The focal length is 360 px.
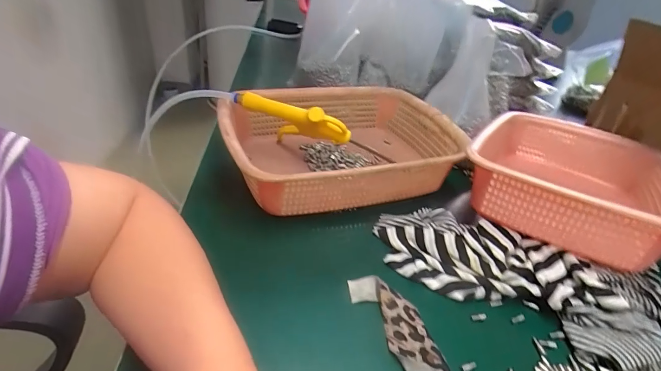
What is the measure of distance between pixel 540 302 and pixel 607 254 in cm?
8.1

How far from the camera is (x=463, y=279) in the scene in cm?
34.7

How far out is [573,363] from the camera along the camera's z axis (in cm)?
29.9

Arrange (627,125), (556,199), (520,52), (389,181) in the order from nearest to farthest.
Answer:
1. (556,199)
2. (389,181)
3. (627,125)
4. (520,52)

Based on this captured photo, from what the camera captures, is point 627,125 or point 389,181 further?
point 627,125

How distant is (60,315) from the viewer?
44.0cm

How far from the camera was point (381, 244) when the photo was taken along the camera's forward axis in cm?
39.4

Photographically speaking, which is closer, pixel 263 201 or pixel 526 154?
pixel 263 201

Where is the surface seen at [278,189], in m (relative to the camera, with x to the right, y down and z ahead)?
(-0.051, 0.004, 0.350)

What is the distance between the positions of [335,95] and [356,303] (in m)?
0.331

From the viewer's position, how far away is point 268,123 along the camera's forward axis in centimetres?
52.6

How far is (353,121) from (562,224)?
1.080 feet

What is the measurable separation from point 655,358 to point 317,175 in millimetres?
322

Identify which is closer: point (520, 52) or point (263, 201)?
point (263, 201)

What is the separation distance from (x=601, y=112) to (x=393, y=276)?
50.8cm

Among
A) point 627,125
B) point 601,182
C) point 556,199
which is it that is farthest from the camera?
point 627,125

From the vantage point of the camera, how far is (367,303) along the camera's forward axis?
32.4 cm

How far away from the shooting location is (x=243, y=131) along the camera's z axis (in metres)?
0.532

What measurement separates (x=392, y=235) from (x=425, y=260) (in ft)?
0.156

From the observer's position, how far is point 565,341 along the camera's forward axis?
0.316 m

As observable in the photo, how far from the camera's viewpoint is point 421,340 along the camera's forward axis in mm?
295

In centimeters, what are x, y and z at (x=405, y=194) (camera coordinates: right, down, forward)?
(9.2, 1.1, 44.0)

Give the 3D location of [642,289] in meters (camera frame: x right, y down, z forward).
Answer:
(0.309, 0.103, 0.356)
